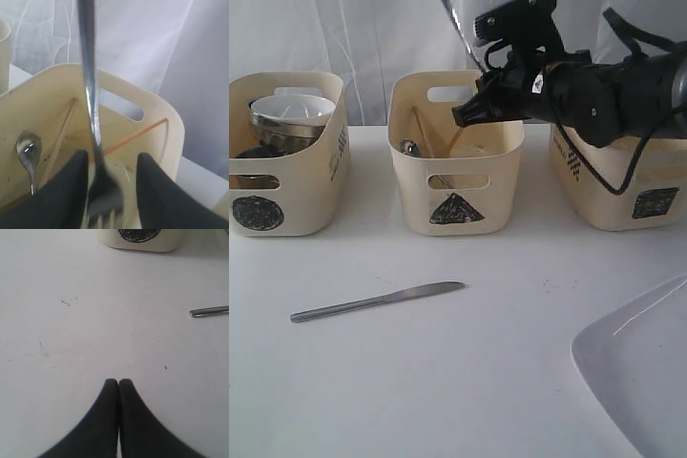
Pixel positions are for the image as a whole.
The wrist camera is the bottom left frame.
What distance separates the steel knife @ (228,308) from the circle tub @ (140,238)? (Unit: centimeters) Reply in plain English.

The 3D distance between the steel knife @ (228,308) and the circle tub @ (140,238) comes to 17.4cm.

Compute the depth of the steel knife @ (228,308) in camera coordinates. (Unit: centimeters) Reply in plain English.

Relative to the camera, the steel knife @ (228,308) sits at a depth of 32.7cm.

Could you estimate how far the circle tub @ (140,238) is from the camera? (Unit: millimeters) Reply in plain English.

In this image, the depth of the circle tub @ (140,238) is roughly 374mm.

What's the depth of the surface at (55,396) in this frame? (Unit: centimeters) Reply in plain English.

The range from the camera to the surface at (55,396) is 22.1cm.

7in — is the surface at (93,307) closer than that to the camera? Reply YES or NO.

NO

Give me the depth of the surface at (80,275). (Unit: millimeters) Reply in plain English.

The surface at (80,275) appears at a camera distance of 344mm.

